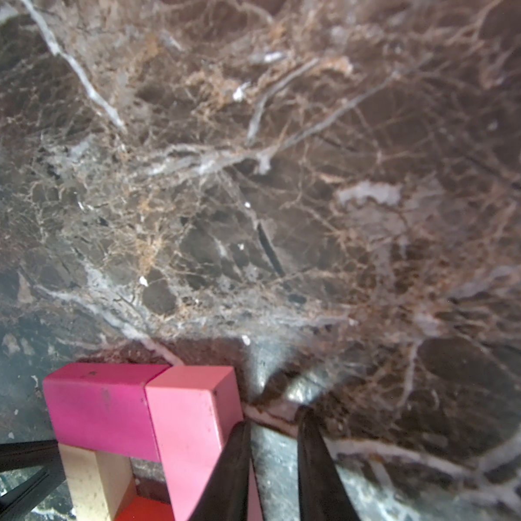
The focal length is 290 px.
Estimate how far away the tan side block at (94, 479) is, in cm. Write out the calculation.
Real span ≈ 2.8 cm
Opposite edges: (68, 486), (131, 471)
Apparent span = sqrt((131 - 68)^2 + (486 - 471)^2) = 65 px
Depth = focal length * real span / apparent span = 290 * 2.8 / 65 = 12.5 cm
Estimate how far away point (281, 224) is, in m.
0.09
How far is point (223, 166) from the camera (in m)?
0.09
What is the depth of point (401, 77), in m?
0.07
